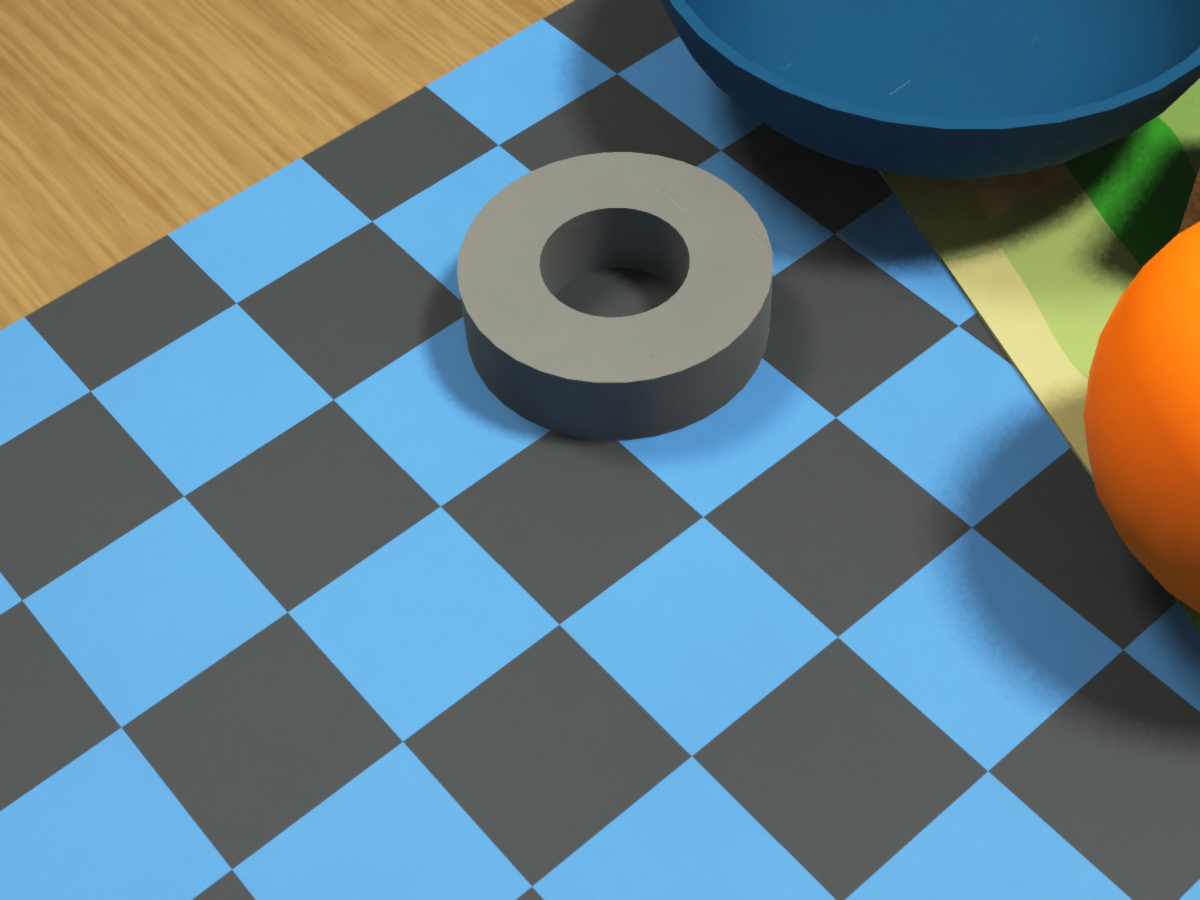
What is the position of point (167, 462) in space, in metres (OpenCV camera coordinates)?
(-0.091, 0.003, 0.363)

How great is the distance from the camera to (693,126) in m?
0.420

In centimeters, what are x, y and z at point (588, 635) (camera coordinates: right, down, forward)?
(-0.2, 3.6, 33.4)

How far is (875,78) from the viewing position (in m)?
0.420

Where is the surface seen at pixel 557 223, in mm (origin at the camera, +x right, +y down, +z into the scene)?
(-9, -49, 375)

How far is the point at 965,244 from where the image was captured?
1.283 feet

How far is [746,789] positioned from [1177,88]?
0.579 feet

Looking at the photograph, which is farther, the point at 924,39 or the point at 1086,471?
the point at 924,39

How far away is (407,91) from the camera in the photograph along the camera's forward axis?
5.923 feet

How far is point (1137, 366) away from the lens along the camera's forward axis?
0.296 metres

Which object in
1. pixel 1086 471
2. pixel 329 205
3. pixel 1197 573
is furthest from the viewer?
pixel 329 205

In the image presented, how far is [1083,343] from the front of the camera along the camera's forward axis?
1.221 ft

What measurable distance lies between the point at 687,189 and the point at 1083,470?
10.4 centimetres

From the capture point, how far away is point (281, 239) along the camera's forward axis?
0.402m

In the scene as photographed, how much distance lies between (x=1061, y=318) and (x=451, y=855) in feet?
0.579

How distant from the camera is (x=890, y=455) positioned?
35.7cm

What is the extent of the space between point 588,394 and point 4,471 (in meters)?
0.125

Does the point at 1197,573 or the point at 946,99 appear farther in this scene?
the point at 946,99

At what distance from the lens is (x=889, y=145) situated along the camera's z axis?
1.192 ft

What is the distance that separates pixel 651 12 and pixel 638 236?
9.1 cm

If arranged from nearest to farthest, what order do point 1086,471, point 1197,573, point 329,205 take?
point 1197,573 < point 1086,471 < point 329,205

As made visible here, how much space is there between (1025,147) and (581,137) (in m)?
0.111

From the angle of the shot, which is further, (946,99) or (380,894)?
(946,99)
